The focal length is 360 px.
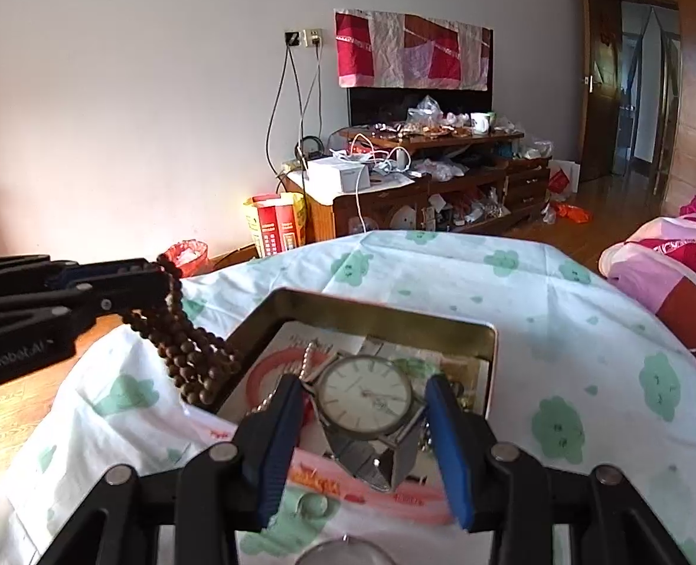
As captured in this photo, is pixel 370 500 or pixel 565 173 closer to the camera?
pixel 370 500

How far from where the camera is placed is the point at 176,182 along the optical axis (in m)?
1.38

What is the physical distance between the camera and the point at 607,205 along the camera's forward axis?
2.31m

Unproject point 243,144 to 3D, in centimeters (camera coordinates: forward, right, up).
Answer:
(144.4, -45.4, 59.6)

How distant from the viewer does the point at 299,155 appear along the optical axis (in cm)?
156.4

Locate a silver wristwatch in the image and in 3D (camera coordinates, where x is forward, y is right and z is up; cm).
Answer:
(368, 391), at (11.5, 0.7, -3.6)

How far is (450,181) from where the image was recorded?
1516mm

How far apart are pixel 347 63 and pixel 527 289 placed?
1.32m

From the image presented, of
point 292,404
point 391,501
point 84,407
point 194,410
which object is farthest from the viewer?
point 84,407

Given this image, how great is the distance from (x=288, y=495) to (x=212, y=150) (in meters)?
1.48

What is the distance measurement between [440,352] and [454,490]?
0.24 m

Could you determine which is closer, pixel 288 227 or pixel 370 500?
pixel 370 500

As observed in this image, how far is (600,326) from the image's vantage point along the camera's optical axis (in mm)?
298

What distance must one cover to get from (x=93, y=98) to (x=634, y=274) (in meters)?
1.74

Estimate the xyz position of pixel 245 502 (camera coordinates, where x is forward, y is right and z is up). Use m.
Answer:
(0.065, -0.022, -0.047)

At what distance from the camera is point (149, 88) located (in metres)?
1.14

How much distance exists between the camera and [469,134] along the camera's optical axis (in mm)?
1407

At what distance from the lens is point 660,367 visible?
0.23 m
